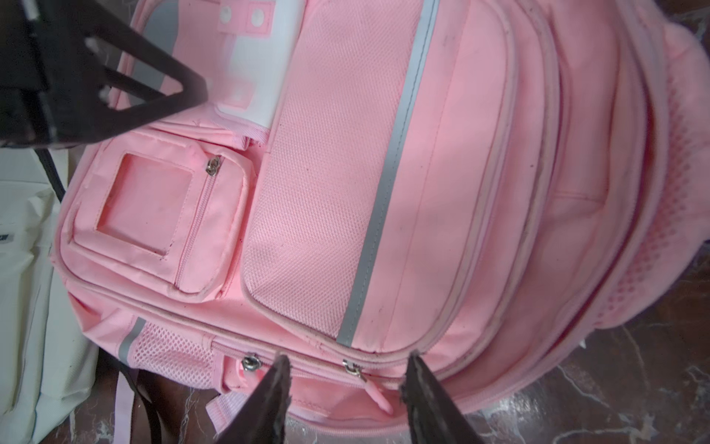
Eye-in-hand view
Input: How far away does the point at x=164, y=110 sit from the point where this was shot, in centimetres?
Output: 15.2 centimetres
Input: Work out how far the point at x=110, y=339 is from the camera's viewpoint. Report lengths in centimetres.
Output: 21.4 centimetres
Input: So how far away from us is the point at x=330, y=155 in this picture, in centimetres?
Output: 16.4 centimetres
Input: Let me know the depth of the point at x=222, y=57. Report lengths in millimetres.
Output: 207 millimetres
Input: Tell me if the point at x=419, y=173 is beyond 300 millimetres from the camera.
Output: no
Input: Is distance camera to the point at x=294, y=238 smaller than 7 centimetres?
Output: no
